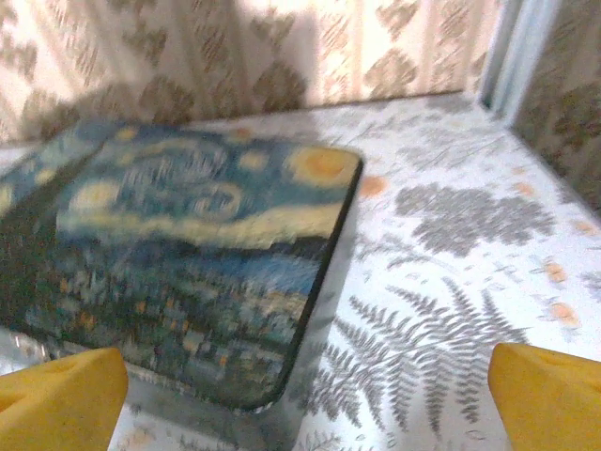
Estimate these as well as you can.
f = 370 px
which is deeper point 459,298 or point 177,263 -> Point 459,298, I'd say.
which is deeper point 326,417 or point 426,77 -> Point 426,77, I'd say.
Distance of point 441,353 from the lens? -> Looks like 9.3 inches.
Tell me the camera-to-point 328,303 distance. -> It's about 8.3 inches away.
